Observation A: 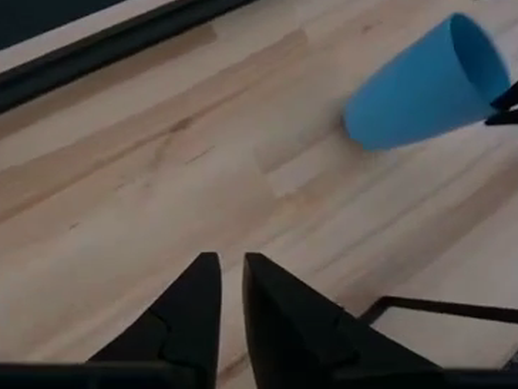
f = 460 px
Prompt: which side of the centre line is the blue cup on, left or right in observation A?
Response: Right.

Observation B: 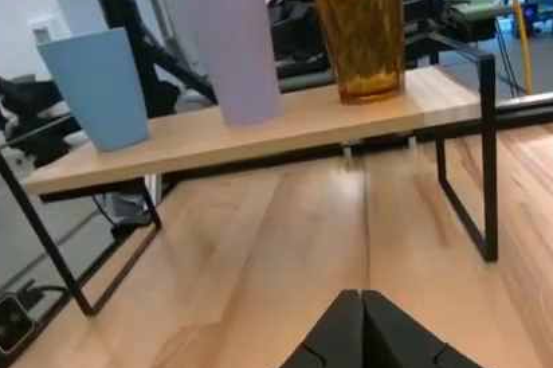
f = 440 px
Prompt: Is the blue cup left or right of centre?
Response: Left.

